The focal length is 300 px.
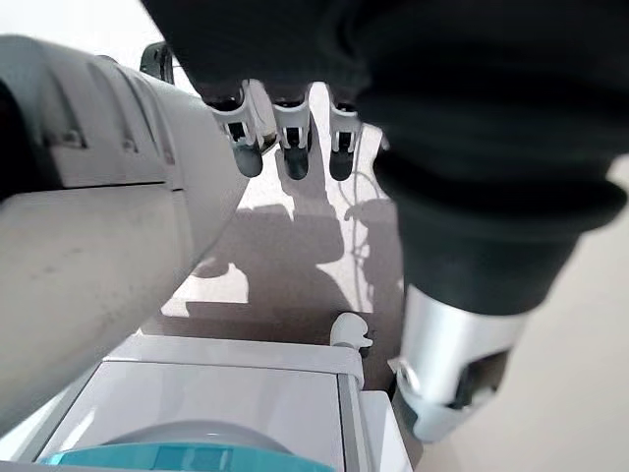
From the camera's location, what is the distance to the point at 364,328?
2.515ft

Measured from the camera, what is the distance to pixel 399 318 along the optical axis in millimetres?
770

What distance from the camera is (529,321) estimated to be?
0.47 meters

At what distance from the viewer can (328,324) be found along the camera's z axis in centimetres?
79.5

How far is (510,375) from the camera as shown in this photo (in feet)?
1.63
